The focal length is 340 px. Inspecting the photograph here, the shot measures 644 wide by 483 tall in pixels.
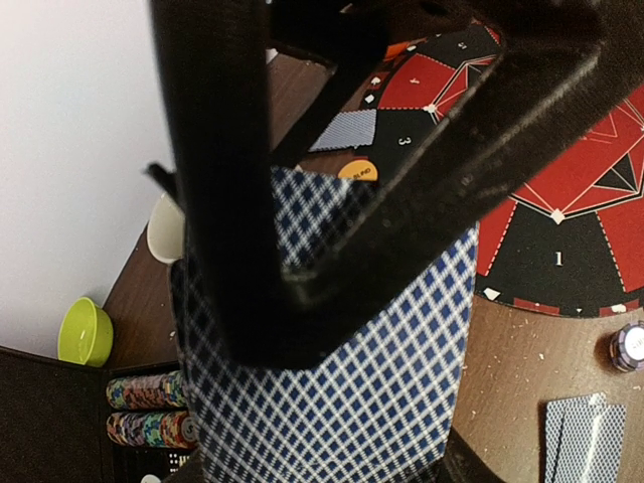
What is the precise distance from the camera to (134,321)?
1.342 feet

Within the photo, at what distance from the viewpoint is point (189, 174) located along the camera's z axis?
0.03 m

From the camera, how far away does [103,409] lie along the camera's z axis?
1.041 ft

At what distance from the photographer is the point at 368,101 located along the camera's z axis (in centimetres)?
42.8

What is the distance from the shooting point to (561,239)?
0.27 meters

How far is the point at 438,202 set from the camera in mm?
39

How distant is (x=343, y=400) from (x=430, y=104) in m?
0.41

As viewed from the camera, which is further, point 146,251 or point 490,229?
point 146,251

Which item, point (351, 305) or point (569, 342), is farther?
point (569, 342)

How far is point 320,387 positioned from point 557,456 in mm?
267

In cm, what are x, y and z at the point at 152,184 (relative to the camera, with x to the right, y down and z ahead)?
(-28.5, -10.6, 47.9)

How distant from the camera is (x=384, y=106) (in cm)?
41.4

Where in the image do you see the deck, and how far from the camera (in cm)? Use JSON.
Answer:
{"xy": [342, 403], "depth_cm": 6.1}

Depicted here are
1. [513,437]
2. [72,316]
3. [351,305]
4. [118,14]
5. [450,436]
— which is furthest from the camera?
[72,316]

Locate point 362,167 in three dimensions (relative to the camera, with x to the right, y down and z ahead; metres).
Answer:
(0.035, -0.096, 0.378)

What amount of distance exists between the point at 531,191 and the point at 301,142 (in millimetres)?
285

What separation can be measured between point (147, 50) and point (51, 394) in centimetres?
48.3

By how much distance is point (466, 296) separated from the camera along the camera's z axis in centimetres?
6.3
